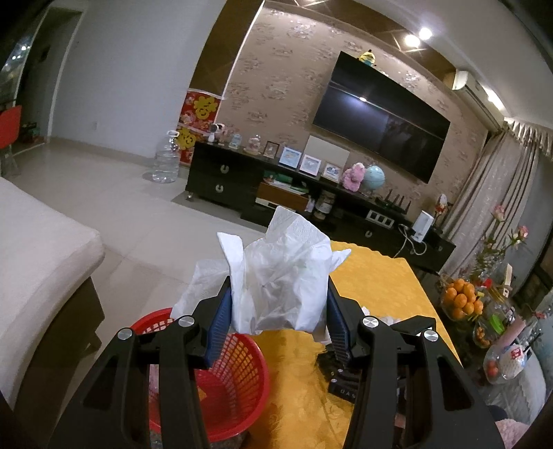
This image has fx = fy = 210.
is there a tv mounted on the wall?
Yes, a large black TV is mounted on the patterned wall.
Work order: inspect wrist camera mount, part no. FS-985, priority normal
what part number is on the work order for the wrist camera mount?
The part number is FS-985.
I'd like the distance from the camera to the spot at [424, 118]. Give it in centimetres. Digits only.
137.0
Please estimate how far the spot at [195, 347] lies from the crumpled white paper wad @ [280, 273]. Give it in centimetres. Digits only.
5.6
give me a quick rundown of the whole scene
It's a tilted view of a living room with black gripper fingers holding something white and crumpled over a red basket and a yellow surface. Behind that, a long dark cabinet with frames and ornaments runs along a patterned wall with a TV above it. There's part of a pale cushioned seat or bed on the left, and oranges and jars on the right.
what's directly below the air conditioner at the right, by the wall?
A grey curtain
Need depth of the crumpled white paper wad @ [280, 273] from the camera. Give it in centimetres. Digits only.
10.5
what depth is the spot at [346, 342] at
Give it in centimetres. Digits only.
6.6
